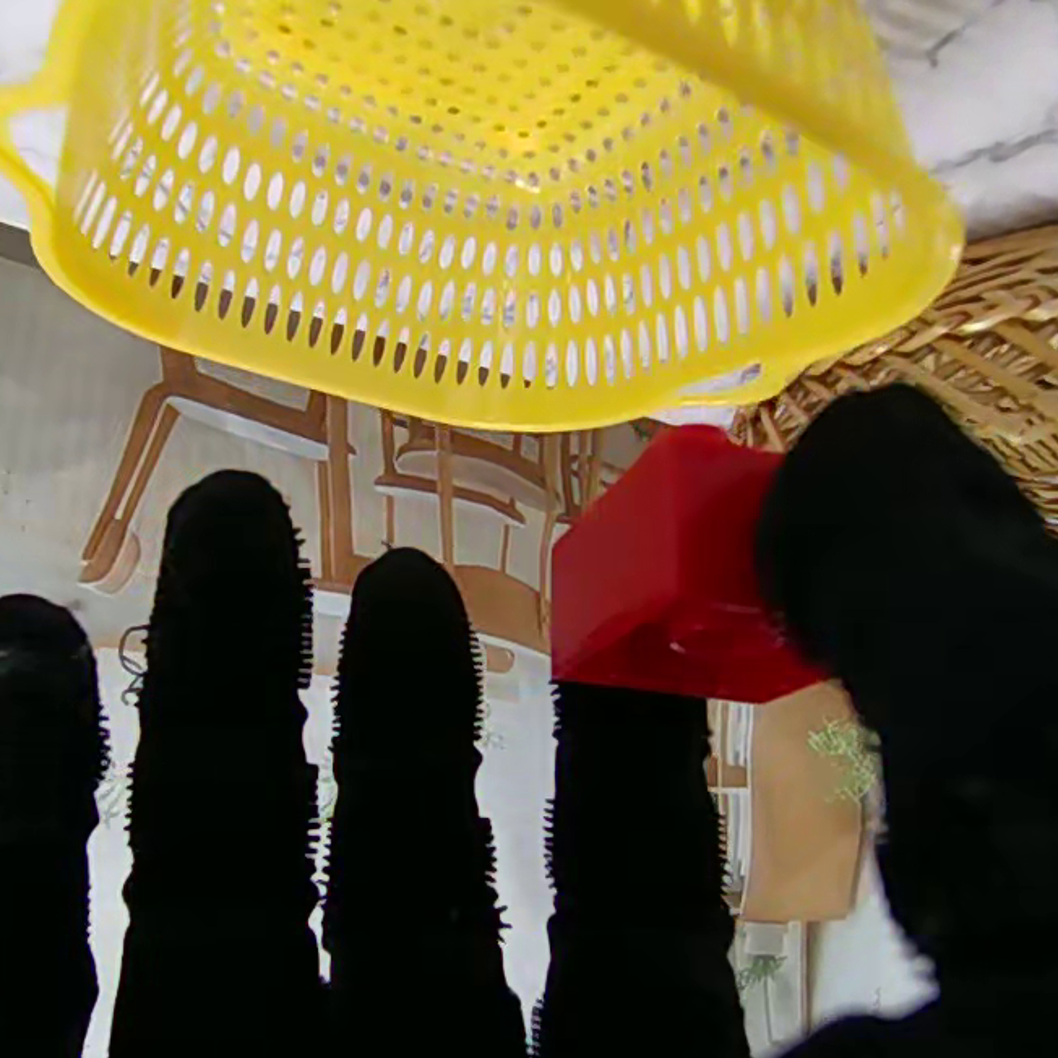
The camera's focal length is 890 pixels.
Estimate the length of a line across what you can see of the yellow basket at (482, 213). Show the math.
Actual span: about 17.1 cm
Edges: (31, 215), (954, 215)
Span in pixels = 954 - 31 = 923 px
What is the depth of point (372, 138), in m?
0.243
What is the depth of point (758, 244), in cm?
20.6
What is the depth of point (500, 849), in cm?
69.8
